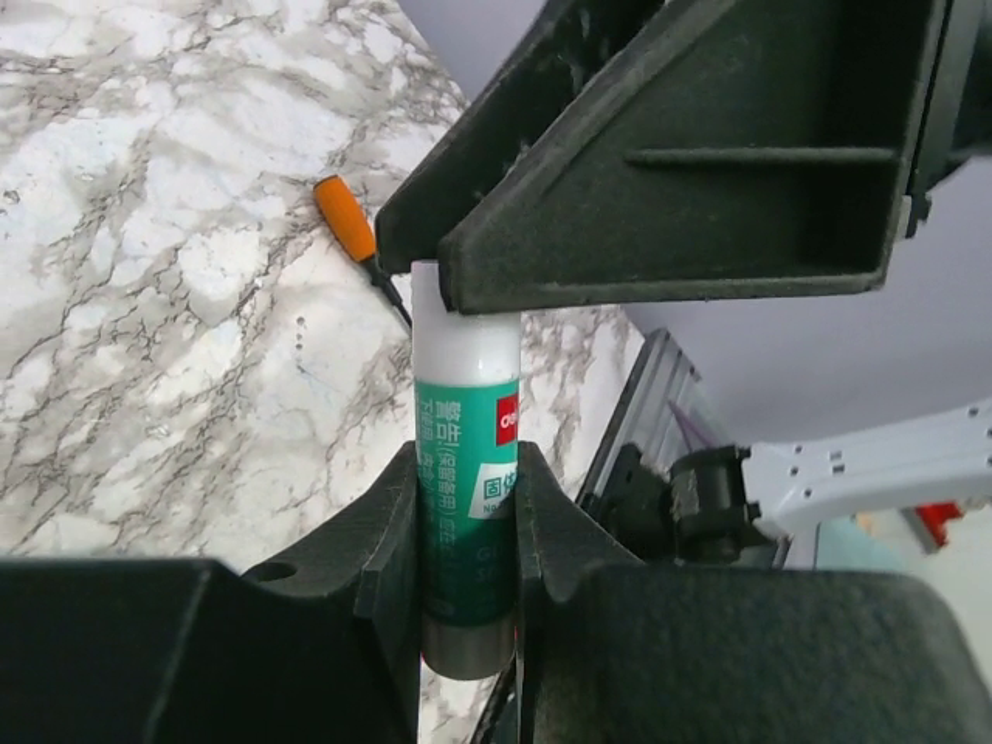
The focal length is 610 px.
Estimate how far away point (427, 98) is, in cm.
61.4
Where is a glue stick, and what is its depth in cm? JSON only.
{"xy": [467, 357], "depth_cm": 10.5}
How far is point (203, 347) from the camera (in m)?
0.363
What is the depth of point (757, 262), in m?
0.116
